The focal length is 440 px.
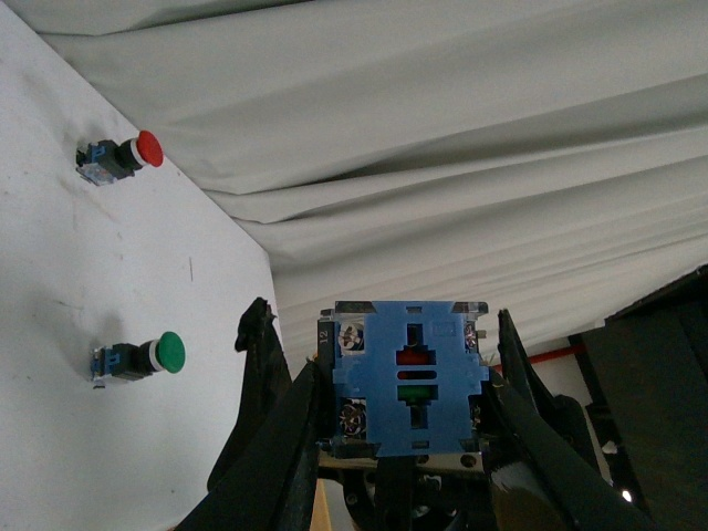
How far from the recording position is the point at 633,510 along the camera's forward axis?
62 millimetres

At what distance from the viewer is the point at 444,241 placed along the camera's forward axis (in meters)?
0.970

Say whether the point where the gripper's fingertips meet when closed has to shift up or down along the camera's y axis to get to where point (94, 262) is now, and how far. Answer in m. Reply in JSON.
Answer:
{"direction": "up", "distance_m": 0.030}

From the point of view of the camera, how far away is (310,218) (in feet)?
2.666

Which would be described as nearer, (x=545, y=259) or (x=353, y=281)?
(x=353, y=281)

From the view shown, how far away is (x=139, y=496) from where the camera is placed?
1.325 ft

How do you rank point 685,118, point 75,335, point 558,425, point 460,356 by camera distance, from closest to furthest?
point 460,356
point 558,425
point 75,335
point 685,118

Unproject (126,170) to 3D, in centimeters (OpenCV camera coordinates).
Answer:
(-23.5, -10.4, 45.2)

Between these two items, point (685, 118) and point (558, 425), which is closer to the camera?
point (558, 425)

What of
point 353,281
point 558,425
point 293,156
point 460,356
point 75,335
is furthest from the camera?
point 353,281

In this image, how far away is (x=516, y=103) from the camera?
0.598m

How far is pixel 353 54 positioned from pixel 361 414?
479 mm

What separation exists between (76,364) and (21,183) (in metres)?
0.160

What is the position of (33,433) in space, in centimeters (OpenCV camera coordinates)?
(-23.5, 11.8, 32.0)

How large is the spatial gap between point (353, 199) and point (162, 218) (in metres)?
0.337

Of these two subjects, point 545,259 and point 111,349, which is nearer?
point 111,349

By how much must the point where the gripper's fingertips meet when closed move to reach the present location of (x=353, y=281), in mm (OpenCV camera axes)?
(-12, 2, 942)

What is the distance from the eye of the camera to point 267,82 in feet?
1.652

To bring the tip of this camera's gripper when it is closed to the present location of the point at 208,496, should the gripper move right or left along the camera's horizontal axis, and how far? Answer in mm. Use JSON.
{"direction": "left", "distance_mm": 30}

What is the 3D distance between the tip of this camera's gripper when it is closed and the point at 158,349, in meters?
0.336

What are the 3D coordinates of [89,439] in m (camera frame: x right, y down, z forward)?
(-0.223, 0.141, 0.366)

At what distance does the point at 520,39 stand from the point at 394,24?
0.160 meters

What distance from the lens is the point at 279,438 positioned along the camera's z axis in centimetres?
7.4

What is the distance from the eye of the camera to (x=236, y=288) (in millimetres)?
742

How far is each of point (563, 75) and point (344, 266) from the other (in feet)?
1.890

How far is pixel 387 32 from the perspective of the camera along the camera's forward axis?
0.462 metres

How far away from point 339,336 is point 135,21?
1.501ft
